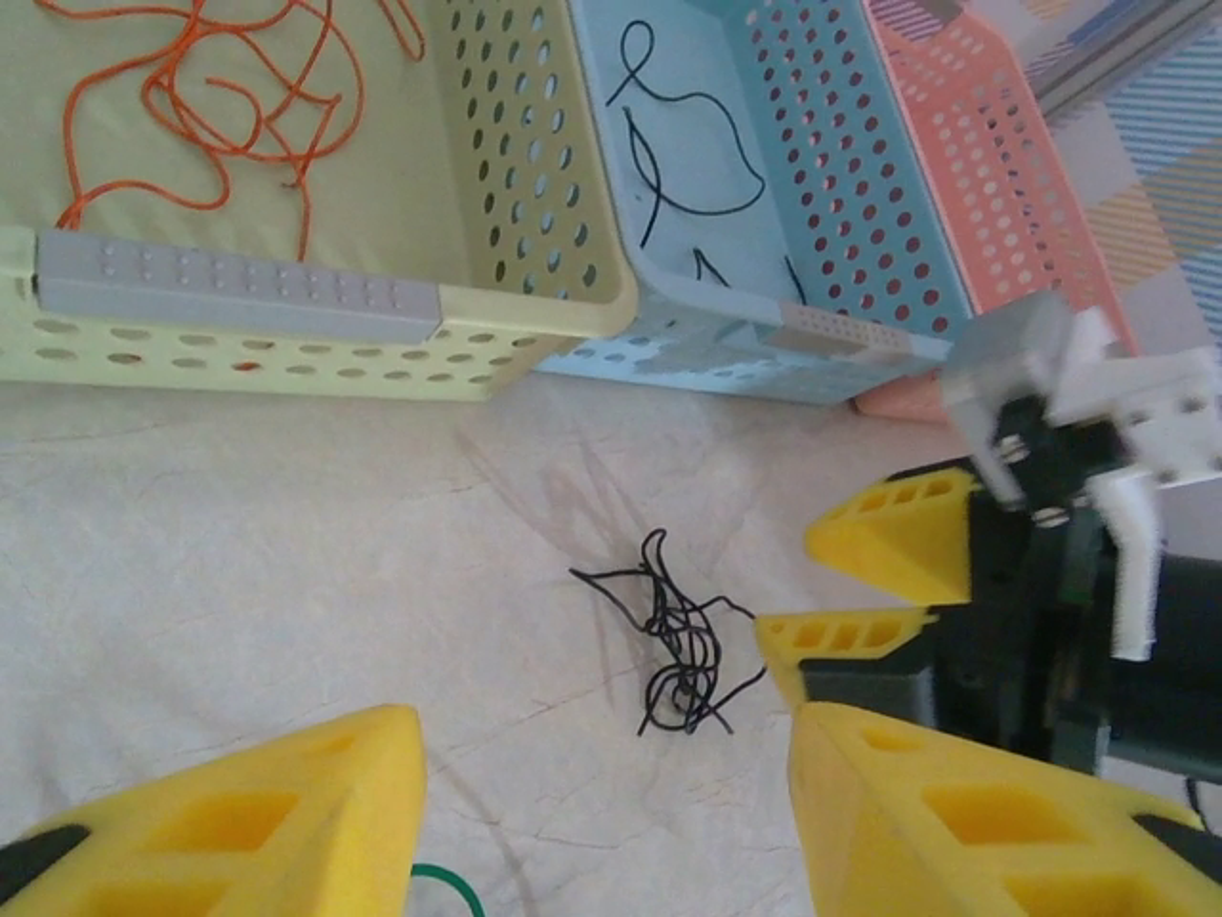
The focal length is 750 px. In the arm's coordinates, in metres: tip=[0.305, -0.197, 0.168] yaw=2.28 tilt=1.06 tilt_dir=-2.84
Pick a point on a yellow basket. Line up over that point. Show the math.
Yellow basket: at (464, 190)
Going straight down, the gripper lands at: (287, 797)
Gap right in the image ≈ 0.023 m
Gap up in the image ≈ 0.219 m
Image right, in the arm's axes = (cos(yaw), sin(yaw)) = (cos(2.28), sin(2.28)) = (-0.651, 0.759)
Image up, in the arm's axes = (-sin(yaw), cos(yaw)) = (-0.759, -0.651)
Move = gap right · image right + gap up · image up = 0.023 · (-0.651, 0.759) + 0.219 · (-0.759, -0.651) = (-0.181, -0.125) m
New position = tip + move = (0.305, -0.197) + (-0.181, -0.125) = (0.124, -0.322) m
Distance to move = √((-0.181)² + (-0.125)²) = 0.220 m
Lined up already (within 0.02 m)? 0.220 ≥ 0.02, so no
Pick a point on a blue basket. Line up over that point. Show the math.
Blue basket: at (795, 67)
Going straight down, the gripper lands at: (287, 797)
Gap right in the image ≈ 0.197 m
Gap up in the image ≈ 0.385 m
Image right, in the arm's axes = (cos(yaw), sin(yaw)) = (cos(2.28), sin(2.28)) = (-0.651, 0.759)
Image up, in the arm's axes = (-sin(yaw), cos(yaw)) = (-0.759, -0.651)
Move = gap right · image right + gap up · image up = 0.197 · (-0.651, 0.759) + 0.385 · (-0.759, -0.651) = (-0.420, -0.101) m
New position = tip + move = (0.305, -0.197) + (-0.420, -0.101) = (-0.115, -0.298) m
Distance to move = √((-0.420)² + (-0.101)²) = 0.432 m
Lined up already (within 0.02 m)? 0.432 ≥ 0.02, so no
